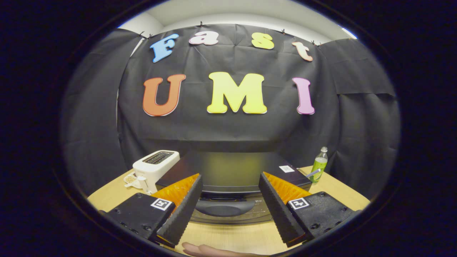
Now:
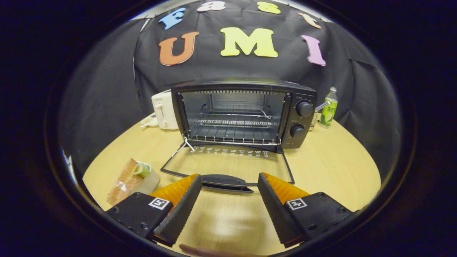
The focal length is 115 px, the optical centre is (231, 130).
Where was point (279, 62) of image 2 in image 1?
[268, 119]
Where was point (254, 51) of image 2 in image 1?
[242, 107]
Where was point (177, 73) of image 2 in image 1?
[160, 127]
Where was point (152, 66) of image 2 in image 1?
[136, 111]
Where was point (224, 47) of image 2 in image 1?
[211, 101]
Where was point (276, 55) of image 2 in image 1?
[265, 110]
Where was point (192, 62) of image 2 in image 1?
[176, 116]
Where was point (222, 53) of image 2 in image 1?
[208, 109]
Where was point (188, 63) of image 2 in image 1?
[172, 117]
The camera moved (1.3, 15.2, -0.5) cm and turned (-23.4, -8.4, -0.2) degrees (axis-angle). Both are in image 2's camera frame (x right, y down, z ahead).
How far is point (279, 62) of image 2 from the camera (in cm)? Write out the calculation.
Match in image 1: (268, 119)
Lens distortion: too large to triangulate
Depth by eye ≈ 51.1 cm
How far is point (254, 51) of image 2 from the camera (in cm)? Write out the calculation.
Match in image 1: (242, 107)
Lens distortion: too large to triangulate
Depth by eye ≈ 49.8 cm
